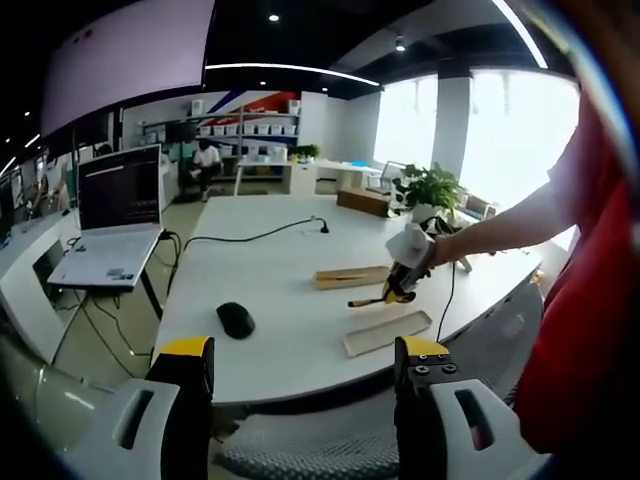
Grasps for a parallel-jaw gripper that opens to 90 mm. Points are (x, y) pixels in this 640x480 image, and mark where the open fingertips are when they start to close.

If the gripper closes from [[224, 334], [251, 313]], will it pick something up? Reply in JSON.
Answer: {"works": true}

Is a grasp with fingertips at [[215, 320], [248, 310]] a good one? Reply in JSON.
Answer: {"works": true}

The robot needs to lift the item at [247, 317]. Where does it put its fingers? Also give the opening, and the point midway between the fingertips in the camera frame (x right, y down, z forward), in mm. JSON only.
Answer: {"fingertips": [[218, 330], [252, 313]], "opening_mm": 86, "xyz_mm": [-163, 167, 408]}

